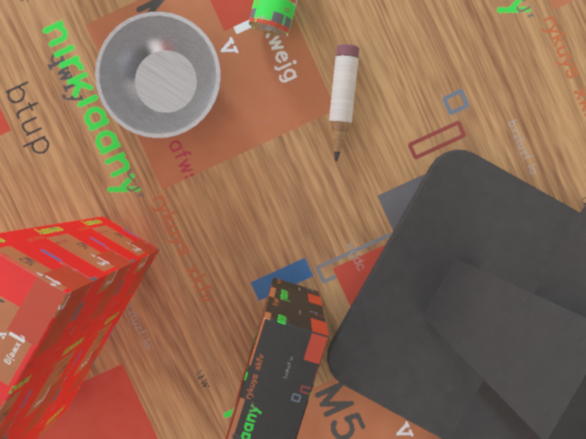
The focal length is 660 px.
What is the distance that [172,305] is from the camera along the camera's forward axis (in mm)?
559

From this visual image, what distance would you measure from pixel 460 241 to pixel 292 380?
0.220 metres

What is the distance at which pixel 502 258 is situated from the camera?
0.546 meters

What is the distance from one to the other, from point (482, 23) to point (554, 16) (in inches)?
2.34

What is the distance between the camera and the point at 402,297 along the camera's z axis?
0.548 meters

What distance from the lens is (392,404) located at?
0.553 m

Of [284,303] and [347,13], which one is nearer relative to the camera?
[284,303]

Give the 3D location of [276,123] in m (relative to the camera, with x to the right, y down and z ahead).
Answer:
(-0.013, -0.080, 0.551)

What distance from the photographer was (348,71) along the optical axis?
1.740 ft

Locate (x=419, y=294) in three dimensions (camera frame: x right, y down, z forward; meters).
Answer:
(0.104, 0.062, 0.548)

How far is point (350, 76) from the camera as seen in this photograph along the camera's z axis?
1.742 feet

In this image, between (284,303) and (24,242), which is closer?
(24,242)

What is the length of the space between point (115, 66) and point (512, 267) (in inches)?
14.20

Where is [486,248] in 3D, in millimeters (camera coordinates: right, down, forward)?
(159, 24, 546)

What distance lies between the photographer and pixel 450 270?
541 mm

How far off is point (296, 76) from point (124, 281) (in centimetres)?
21.6

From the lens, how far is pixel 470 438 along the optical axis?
412mm

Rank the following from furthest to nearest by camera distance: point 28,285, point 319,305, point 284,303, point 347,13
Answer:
point 347,13
point 319,305
point 284,303
point 28,285

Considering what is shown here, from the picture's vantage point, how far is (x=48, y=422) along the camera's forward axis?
0.506 m

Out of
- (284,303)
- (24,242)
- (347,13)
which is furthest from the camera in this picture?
(347,13)

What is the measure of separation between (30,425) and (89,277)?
0.451ft

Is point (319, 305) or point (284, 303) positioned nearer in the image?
point (284, 303)

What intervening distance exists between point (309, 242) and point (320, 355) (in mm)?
176
